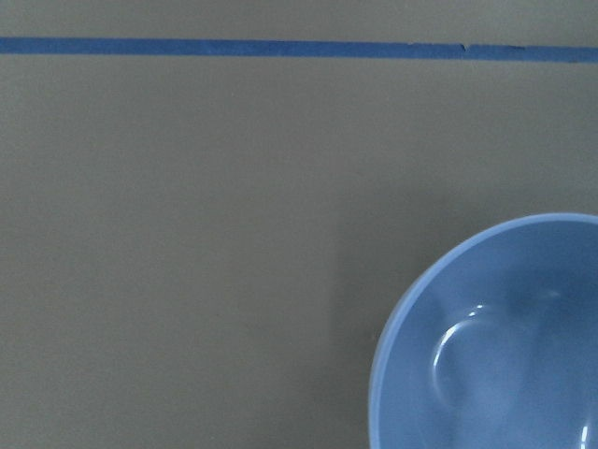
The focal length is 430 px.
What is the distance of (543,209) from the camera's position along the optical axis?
23.4 cm

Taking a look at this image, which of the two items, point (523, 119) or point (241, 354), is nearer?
point (241, 354)

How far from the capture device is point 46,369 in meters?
0.21

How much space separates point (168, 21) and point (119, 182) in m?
0.09

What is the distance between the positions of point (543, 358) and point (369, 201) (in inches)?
4.47

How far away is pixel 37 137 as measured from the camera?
0.736ft

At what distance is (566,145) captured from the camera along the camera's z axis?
23.9cm

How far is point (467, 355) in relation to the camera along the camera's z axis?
209mm

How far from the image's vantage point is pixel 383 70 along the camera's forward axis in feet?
0.79

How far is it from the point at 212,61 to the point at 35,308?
0.16 m

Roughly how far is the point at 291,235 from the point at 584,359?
6.05 inches

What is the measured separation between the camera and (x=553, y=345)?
210 mm

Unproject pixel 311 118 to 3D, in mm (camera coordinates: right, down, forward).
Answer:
(7, -59, 234)

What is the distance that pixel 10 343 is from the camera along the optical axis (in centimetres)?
21.2

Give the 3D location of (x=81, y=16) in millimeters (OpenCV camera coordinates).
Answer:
(-117, -113, 233)

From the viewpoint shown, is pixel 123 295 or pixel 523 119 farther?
pixel 523 119

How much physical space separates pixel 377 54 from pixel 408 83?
0.077 ft

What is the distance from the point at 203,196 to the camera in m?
0.23

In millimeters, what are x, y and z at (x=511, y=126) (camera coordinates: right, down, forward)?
(117, -55, 239)

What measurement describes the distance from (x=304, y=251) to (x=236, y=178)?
52 mm
